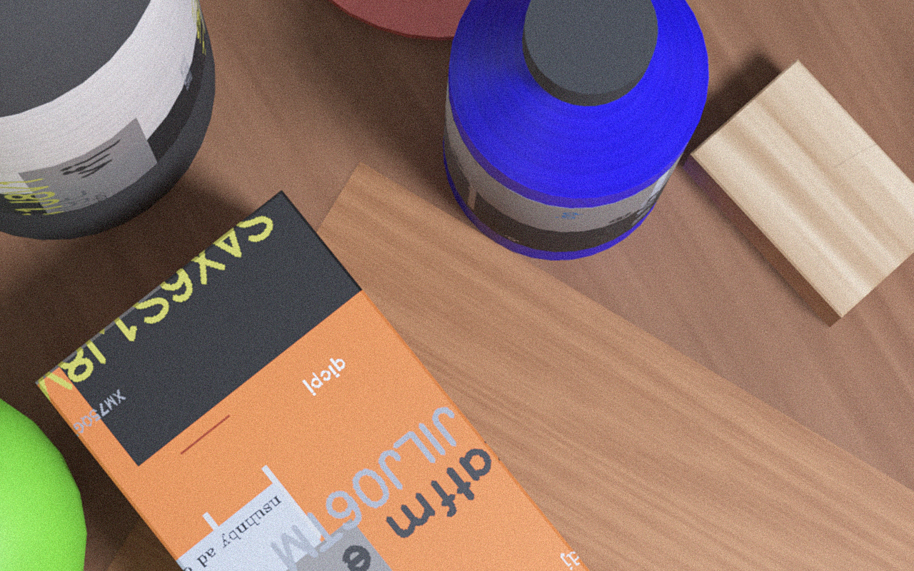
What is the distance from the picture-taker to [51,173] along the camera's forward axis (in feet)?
2.12

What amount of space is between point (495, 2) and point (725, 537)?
17.2 cm

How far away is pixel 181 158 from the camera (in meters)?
0.72

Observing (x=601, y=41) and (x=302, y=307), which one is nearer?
(x=601, y=41)

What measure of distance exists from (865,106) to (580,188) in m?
0.14

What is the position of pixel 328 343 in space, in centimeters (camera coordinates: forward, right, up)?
(66.7, -3.2, -1.4)

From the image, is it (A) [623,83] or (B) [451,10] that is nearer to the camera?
(A) [623,83]

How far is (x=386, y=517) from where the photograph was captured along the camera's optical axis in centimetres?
66.1

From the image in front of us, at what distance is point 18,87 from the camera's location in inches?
22.10

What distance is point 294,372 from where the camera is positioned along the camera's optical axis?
2.185ft

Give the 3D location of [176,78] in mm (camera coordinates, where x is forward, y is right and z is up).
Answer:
(657, -68, 50)

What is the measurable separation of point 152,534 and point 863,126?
22.3cm

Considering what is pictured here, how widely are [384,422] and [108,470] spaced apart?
0.225ft

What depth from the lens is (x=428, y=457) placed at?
2.177ft

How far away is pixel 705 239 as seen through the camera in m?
0.74

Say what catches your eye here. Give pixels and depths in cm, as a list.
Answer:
- block (810,192): 72.0 cm

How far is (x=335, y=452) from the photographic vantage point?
0.66 m

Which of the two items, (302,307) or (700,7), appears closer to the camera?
(302,307)
